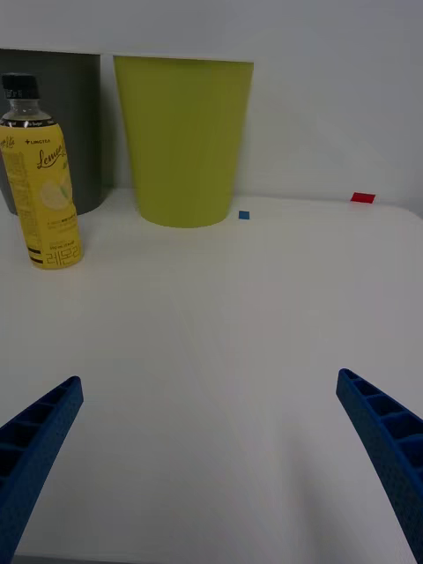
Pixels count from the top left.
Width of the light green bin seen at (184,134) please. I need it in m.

0.164 meters

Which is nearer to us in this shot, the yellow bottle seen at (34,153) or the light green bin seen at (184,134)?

the yellow bottle

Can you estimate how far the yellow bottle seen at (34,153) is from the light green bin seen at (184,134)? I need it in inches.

7.6 inches

